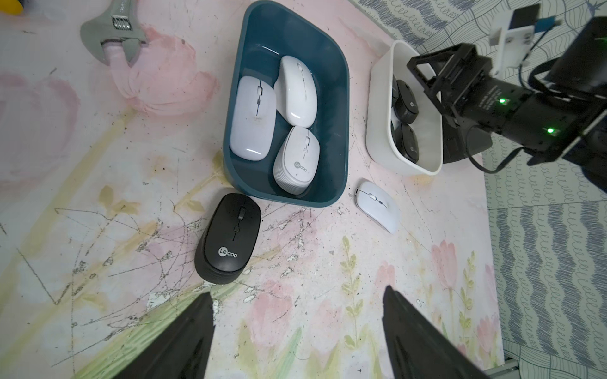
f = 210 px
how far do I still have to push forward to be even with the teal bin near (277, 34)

The teal bin near (277, 34) is 30.9 cm ahead.

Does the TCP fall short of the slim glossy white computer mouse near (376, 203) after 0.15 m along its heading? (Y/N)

Y.

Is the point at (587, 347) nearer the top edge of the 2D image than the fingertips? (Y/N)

N.

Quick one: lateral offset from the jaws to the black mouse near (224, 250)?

Estimate: 8.1 cm left.

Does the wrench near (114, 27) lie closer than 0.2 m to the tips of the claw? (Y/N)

N.

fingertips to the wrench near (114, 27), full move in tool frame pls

In the gripper frame, the offset from the fingertips to the wrench near (114, 27) is 20.0 cm left, 12.7 cm up and 21.6 cm forward.

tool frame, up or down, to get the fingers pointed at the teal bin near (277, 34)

In gripper coordinates, pointing straight at the teal bin near (277, 34) requires the gripper to move up.

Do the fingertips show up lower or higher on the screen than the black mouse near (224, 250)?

The fingertips are lower in the image.

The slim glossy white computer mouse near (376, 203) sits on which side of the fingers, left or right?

Right, as far as I can tell.

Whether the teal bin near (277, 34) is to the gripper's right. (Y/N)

N.

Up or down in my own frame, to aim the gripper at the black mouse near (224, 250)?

In the tool frame, the vertical direction toward the black mouse near (224, 250) is down.

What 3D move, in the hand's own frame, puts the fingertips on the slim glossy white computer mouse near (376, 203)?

Shift 13.5 cm right, 10.7 cm down and 25.5 cm forward.

